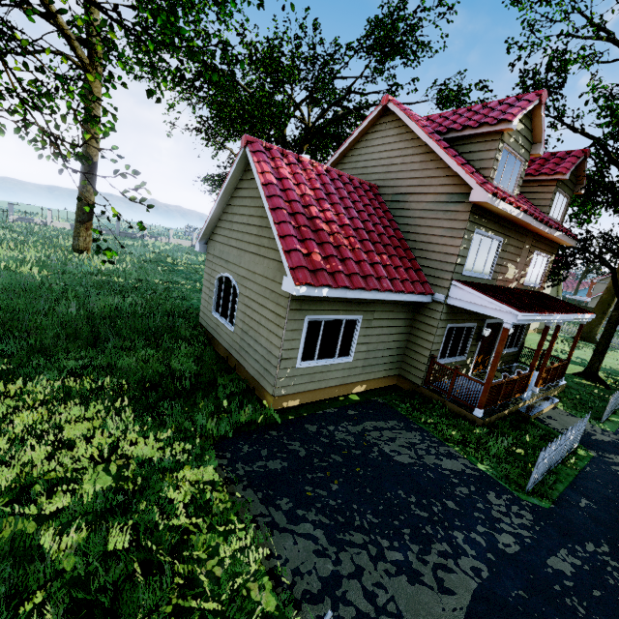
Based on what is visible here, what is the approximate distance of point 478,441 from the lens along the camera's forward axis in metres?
8.12

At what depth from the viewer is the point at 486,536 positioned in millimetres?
5328

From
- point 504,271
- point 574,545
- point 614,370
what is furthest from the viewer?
point 614,370

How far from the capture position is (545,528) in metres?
5.76

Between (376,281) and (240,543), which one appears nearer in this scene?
(240,543)

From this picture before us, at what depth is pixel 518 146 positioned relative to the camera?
9.33 m

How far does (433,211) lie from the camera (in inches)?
384

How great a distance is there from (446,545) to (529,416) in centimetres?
686

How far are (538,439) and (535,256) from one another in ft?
24.9

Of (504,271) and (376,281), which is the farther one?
(504,271)

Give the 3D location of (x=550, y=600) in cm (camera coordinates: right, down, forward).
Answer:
(349, 420, 447)

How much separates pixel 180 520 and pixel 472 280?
988 centimetres

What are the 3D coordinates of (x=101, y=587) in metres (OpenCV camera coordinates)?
(-2.40, 3.20, 3.57)

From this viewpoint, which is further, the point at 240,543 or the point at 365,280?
the point at 365,280

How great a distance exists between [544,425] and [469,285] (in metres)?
5.24

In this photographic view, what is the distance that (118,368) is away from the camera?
795 centimetres

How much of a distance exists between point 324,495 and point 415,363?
5.93 m

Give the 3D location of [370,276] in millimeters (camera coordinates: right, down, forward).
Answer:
(1600, -869, 8062)

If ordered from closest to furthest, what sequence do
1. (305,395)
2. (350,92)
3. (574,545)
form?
(574,545) → (305,395) → (350,92)

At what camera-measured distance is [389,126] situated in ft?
36.6

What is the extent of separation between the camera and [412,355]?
33.7ft

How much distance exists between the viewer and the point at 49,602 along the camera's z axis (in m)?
3.08

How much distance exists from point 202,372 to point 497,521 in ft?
24.6
